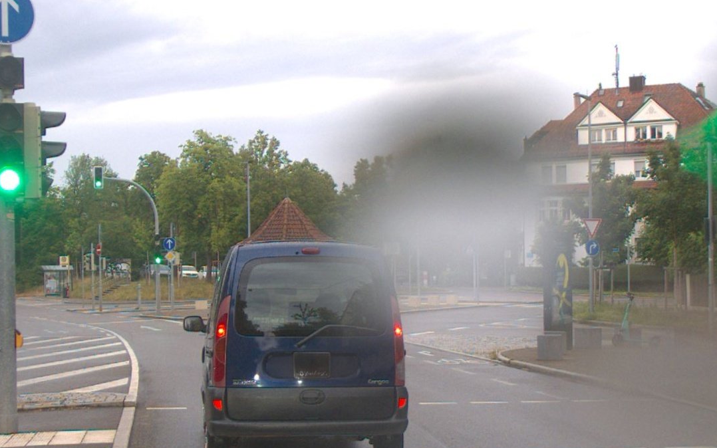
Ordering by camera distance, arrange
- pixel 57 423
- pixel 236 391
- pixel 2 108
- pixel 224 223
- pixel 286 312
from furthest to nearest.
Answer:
pixel 224 223 → pixel 57 423 → pixel 2 108 → pixel 286 312 → pixel 236 391

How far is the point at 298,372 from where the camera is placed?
314 inches

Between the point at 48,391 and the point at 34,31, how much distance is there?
262 inches

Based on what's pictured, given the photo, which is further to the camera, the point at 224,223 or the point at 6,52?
the point at 224,223

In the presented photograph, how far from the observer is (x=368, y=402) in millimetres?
7923

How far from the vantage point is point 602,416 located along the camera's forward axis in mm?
12270

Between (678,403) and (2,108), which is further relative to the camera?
(678,403)

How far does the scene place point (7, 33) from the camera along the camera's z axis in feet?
35.7

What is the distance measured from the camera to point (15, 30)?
10.9 m

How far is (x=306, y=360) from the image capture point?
797cm

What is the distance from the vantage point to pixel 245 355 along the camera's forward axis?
25.9 feet

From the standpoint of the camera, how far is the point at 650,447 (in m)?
9.98

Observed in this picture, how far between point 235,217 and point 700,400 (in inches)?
2577

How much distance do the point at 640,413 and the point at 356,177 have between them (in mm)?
64023

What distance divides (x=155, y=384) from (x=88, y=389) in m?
1.00

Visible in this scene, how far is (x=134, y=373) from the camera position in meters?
18.4

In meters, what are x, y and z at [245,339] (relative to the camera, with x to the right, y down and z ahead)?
(-0.84, 0.82, 7.90)

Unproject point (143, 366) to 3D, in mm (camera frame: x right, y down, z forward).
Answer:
(-3980, 2525, 19769)

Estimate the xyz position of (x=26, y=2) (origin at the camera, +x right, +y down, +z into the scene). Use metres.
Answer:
(-3.36, -2.13, 10.95)

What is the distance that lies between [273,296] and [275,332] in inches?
11.4

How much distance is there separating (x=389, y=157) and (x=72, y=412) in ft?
211

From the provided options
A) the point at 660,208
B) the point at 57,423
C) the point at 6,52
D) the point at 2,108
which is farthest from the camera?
the point at 660,208

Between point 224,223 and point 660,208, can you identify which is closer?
point 660,208
